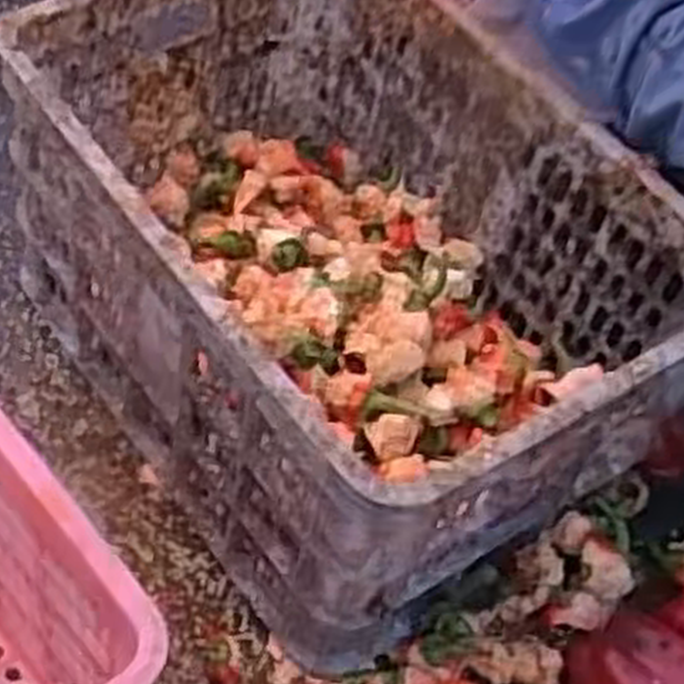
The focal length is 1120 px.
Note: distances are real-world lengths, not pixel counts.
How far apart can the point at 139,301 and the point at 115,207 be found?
0.088 meters

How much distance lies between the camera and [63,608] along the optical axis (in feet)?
2.201

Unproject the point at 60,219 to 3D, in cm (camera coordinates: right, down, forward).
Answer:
(-23.5, -10.1, 92.2)

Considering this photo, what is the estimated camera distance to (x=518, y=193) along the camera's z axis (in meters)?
0.973

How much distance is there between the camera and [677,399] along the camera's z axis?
861 mm

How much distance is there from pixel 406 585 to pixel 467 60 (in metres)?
0.440

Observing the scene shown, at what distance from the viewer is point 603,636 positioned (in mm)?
886

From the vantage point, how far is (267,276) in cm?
92.5

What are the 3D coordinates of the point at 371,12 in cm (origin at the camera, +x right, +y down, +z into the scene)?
(2.1, -28.8, 104.1)

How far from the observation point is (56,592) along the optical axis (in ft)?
2.178

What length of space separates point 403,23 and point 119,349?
0.374 meters

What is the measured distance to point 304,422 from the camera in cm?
68.4

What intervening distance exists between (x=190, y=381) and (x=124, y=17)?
12.61 inches

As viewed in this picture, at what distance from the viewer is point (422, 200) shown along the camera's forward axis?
104.5 centimetres

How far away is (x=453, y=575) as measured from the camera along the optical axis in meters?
0.857

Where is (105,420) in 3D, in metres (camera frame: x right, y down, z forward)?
(-0.214, 0.071, 0.991)
